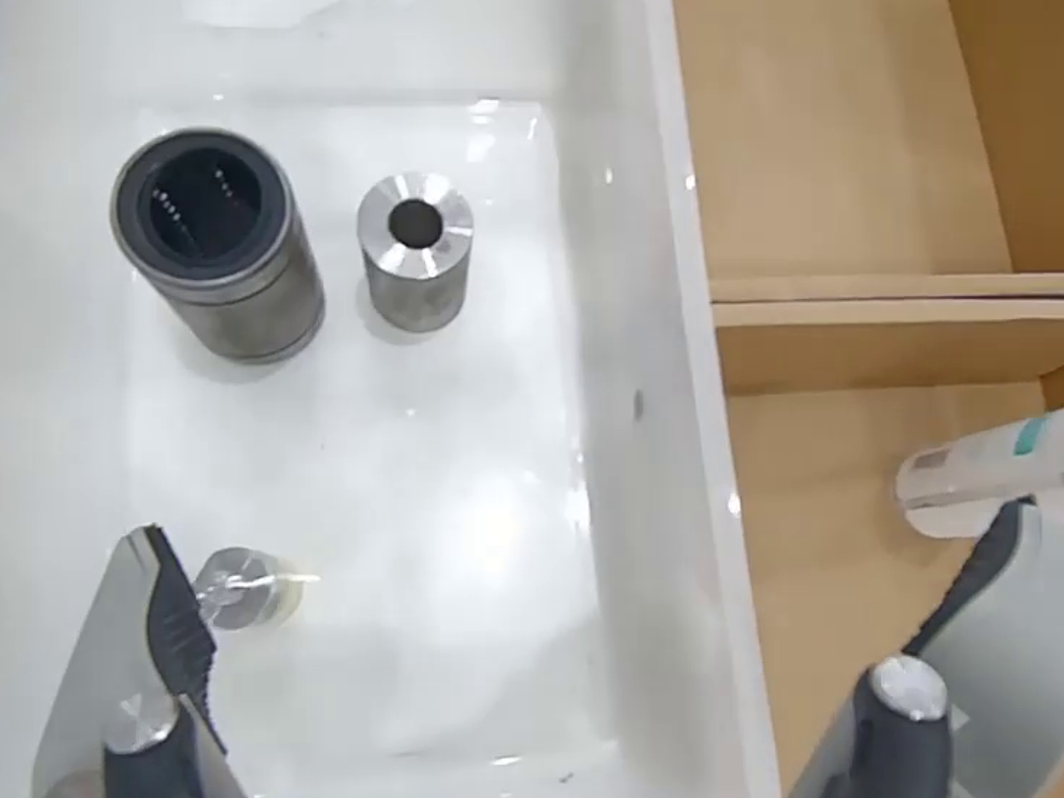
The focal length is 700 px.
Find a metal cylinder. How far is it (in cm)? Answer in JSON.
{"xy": [208, 221], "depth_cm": 23.0}
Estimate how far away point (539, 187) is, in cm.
29.2
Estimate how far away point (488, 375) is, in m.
0.278
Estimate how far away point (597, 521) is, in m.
0.275
